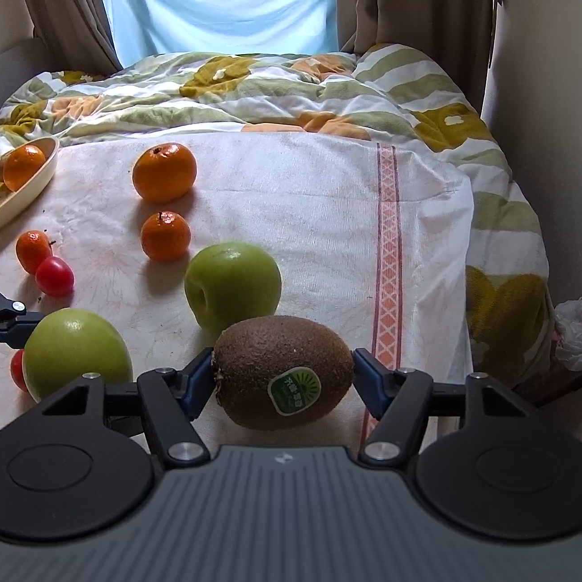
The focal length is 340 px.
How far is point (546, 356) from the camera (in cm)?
43.7
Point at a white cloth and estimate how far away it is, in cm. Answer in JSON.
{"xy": [363, 227], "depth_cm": 24.5}
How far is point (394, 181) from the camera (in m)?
0.270
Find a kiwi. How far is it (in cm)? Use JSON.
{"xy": [283, 370], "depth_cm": 11.2}
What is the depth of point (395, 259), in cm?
22.3
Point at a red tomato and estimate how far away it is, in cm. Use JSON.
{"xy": [54, 276], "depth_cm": 21.2}
